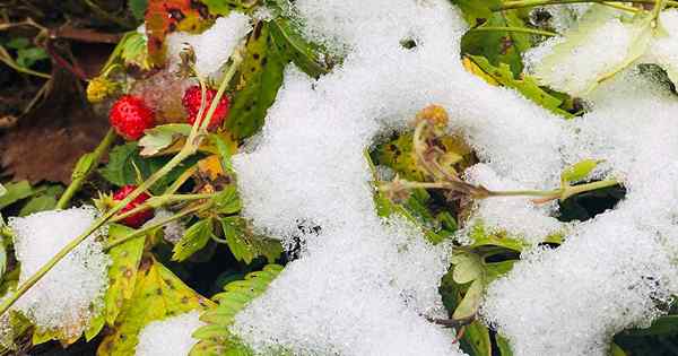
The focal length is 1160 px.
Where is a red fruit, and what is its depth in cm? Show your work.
Position in the image: (209, 96)
Edge pixels: (184, 95), (226, 115)
Size in pixels = √((226 − 184)² + (115 − 95)²) = 47 px
Real size ≈ 1.2 cm
Distance = focal length × real size / size in pixels = 1160 × 1.2 / 47 = 29.6 cm
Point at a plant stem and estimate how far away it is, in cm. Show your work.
Position in the image: (156, 225)
Edge pixels: (104, 248), (210, 202)
Size in pixels = √((210 − 104)² + (248 − 202)²) = 116 px
Real size ≈ 2.7 cm
Distance = focal length × real size / size in pixels = 1160 × 2.7 / 116 = 27.0 cm
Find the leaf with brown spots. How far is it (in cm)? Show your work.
Position in the image: (255, 84)
Edge pixels: (242, 138), (269, 24)
Size in pixels = √((269 − 242)² + (138 − 24)²) = 117 px
Real size ≈ 2.9 cm
Distance = focal length × real size / size in pixels = 1160 × 2.9 / 117 = 28.8 cm
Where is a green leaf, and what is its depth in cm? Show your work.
Position in the image: (583, 37)
Edge pixels: (540, 81), (650, 17)
Size in pixels = √((650 − 540)² + (81 − 17)²) = 127 px
Real size ≈ 3.0 cm
Distance = focal length × real size / size in pixels = 1160 × 3.0 / 127 = 27.4 cm
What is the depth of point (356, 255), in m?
0.252
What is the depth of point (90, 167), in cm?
32.0
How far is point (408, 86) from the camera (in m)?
0.270
